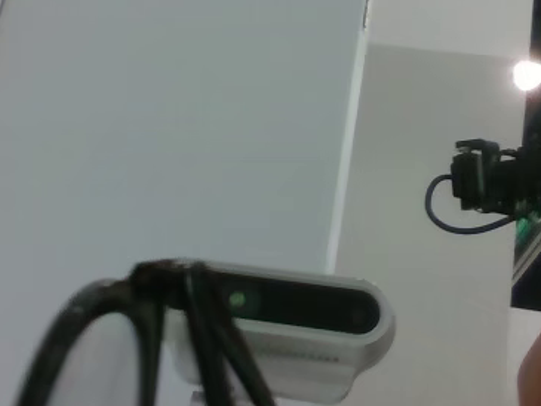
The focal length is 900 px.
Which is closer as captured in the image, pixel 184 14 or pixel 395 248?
pixel 184 14

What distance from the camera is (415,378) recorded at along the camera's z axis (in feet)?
5.587

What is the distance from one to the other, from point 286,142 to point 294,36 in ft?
0.392

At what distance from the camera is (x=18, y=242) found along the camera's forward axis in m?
0.818

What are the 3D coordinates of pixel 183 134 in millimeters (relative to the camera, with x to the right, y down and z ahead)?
(-83, -66, 856)

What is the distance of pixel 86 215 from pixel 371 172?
1.142m

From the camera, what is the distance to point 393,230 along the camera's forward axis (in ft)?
6.050

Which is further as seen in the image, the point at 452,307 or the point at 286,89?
the point at 452,307

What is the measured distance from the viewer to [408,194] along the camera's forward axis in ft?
6.164

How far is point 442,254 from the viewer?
182.2 cm

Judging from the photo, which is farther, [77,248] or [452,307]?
[452,307]

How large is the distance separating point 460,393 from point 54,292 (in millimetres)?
1070

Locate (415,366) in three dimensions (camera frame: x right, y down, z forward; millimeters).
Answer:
(268, 304, 1714)

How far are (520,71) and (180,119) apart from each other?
1.319m

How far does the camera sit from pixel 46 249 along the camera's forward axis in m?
0.816

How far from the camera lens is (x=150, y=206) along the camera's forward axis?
82.9cm

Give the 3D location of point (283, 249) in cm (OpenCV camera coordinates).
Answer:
(1.2, 4.2, 81.1)

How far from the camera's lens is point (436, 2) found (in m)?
2.091

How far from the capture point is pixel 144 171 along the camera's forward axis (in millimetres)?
842

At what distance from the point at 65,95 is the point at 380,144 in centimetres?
114.1

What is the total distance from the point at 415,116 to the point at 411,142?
0.066 meters
